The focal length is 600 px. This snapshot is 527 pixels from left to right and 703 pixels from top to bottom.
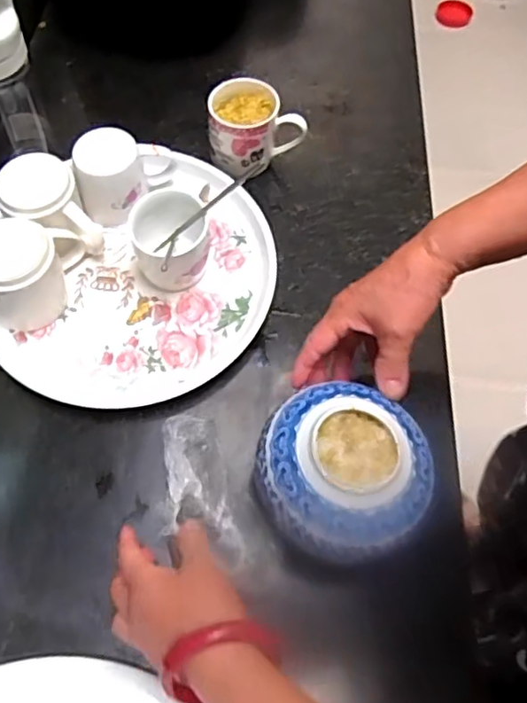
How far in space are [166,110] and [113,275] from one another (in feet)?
0.83

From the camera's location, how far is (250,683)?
1.184 ft

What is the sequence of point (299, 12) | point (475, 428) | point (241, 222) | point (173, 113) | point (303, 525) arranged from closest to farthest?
1. point (303, 525)
2. point (241, 222)
3. point (173, 113)
4. point (299, 12)
5. point (475, 428)

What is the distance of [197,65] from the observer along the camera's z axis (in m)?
0.76

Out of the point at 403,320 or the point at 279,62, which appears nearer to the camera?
the point at 403,320

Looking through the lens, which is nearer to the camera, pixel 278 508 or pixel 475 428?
pixel 278 508

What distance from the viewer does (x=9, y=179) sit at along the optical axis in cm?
53.8

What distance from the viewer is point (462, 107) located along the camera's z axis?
6.140 ft

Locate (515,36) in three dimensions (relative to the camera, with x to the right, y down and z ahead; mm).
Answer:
(764, -973, 1849)

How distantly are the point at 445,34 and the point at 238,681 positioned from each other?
6.557 feet

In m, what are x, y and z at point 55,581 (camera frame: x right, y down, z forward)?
(-0.172, 0.184, 0.493)

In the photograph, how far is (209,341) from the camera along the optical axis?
0.59 m

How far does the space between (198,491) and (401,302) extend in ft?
0.71

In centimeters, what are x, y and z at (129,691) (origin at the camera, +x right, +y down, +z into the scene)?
(-10.3, 24.9, 46.9)

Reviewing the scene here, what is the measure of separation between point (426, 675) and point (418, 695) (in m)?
0.02

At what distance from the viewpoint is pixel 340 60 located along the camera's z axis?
2.609 feet

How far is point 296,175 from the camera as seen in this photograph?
0.68m

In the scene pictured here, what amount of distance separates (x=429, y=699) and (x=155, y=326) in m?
0.55

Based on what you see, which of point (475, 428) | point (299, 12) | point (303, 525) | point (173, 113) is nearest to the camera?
point (303, 525)

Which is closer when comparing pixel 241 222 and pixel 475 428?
pixel 241 222

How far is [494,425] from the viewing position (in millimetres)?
1154

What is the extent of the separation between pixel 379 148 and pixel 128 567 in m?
0.54

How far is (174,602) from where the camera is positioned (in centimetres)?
40.2
